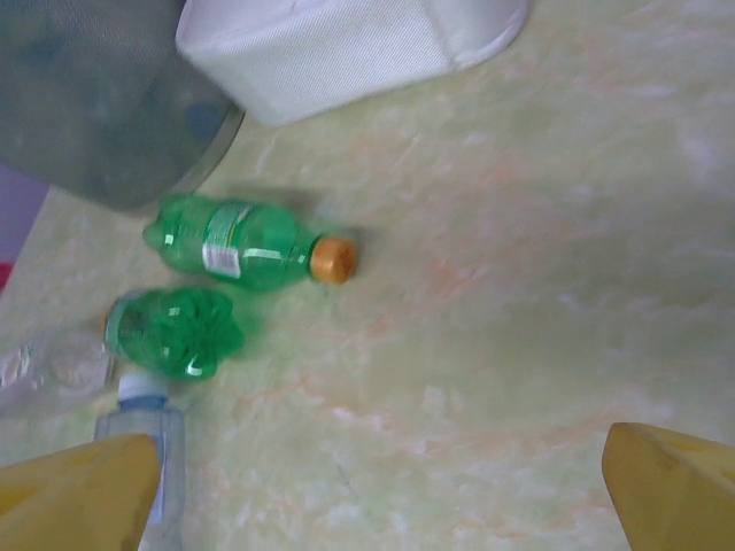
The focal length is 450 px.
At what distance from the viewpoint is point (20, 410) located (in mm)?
364

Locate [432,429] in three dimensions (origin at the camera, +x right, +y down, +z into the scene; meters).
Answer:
(0.033, 0.083, 0.241)

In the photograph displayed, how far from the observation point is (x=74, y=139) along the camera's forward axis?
0.344 metres

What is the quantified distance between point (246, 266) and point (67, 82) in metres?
0.190

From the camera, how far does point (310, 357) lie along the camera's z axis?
0.296 m

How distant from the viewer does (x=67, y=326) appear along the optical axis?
1.493 ft

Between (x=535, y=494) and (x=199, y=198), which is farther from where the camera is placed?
(x=199, y=198)

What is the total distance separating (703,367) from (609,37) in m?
0.202

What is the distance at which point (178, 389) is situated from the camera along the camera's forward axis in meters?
0.345

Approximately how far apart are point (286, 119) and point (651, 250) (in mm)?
296

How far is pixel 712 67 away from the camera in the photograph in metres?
0.236

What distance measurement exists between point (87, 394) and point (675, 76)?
1.534 feet

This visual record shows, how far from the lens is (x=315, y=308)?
308mm

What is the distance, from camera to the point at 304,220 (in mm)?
342

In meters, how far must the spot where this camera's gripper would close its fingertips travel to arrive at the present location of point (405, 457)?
0.163

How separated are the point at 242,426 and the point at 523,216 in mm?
227

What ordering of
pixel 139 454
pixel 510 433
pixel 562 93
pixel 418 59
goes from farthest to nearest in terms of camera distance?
pixel 418 59
pixel 562 93
pixel 510 433
pixel 139 454

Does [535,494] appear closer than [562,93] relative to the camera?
Yes

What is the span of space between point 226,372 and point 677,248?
29.0 cm

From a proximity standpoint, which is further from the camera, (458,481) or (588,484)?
(458,481)

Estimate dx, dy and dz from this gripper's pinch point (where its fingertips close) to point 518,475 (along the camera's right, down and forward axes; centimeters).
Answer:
(6.9, 6.0, 12.1)

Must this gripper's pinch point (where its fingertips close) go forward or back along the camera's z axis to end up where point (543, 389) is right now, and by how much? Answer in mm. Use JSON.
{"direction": "forward", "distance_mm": 129}

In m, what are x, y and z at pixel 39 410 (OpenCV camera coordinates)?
(-0.280, 0.113, 0.374)

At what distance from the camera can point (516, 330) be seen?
238 mm

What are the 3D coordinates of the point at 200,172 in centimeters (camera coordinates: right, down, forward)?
(-15.9, -9.7, 41.7)

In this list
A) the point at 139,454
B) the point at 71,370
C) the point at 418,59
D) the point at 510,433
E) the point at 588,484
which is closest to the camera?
the point at 139,454

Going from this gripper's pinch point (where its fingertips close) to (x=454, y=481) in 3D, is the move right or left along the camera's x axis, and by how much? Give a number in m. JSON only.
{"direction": "right", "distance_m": 0.041}
